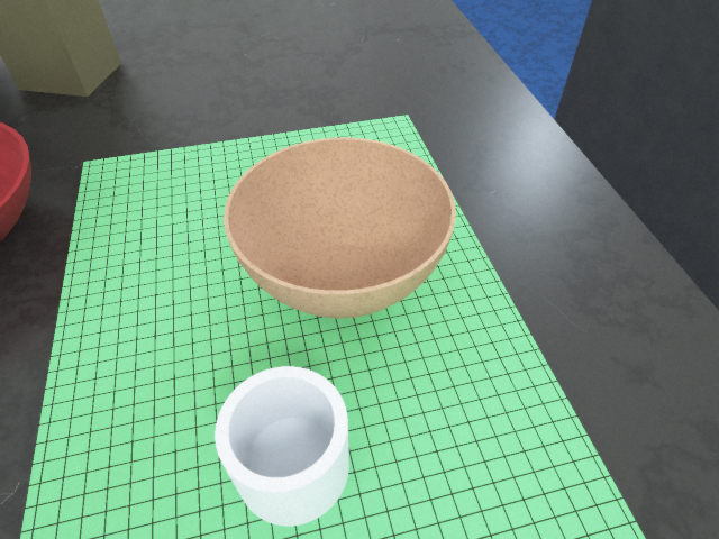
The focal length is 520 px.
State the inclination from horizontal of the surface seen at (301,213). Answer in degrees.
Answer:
53 degrees
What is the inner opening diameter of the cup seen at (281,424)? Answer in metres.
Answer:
0.040 m
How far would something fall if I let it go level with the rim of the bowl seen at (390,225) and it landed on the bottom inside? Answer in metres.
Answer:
0.053 m
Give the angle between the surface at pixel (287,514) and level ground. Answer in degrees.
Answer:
89 degrees
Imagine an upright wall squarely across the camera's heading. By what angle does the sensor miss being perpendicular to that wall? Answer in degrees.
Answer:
41 degrees
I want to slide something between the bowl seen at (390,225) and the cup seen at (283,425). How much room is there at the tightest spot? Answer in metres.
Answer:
0.029 m
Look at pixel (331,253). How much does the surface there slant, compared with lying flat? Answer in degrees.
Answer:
0 degrees
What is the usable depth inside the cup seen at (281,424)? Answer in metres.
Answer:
0.036 m
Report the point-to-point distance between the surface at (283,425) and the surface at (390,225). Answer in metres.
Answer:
0.128 m
